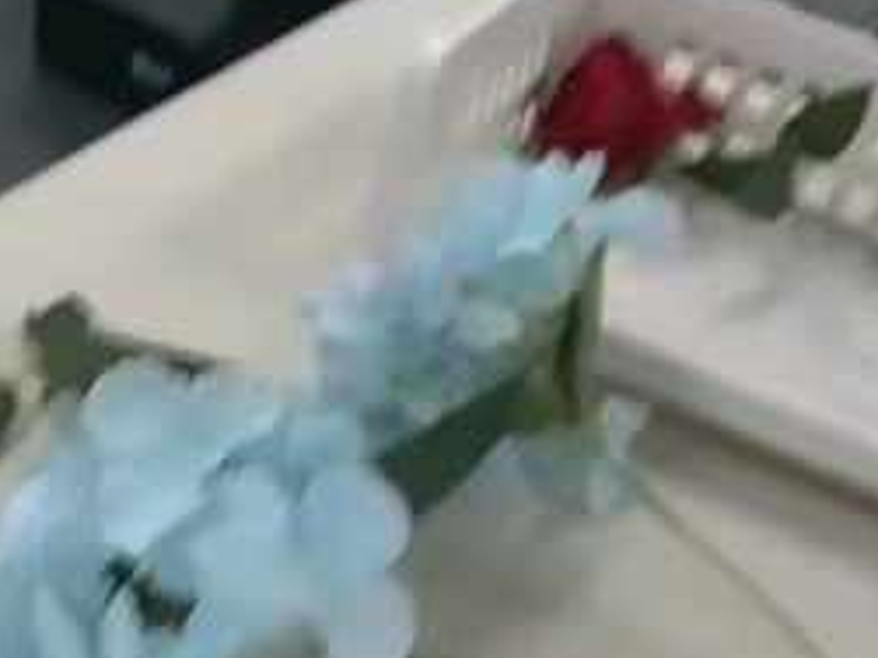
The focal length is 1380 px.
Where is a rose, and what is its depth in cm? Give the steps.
Position in the image: (617, 106)
Opposite edges: (563, 77), (660, 152)
Span in pixels = √((660 − 563)² + (152 − 77)²) = 123 px
Physical span ≈ 6.7 cm
Depth = focal length × physical span ÷ span in pixels = 1380 × 6.7 ÷ 123 = 75.2 cm
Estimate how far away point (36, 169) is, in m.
2.16
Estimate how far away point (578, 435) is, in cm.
57.2
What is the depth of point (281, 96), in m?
0.81
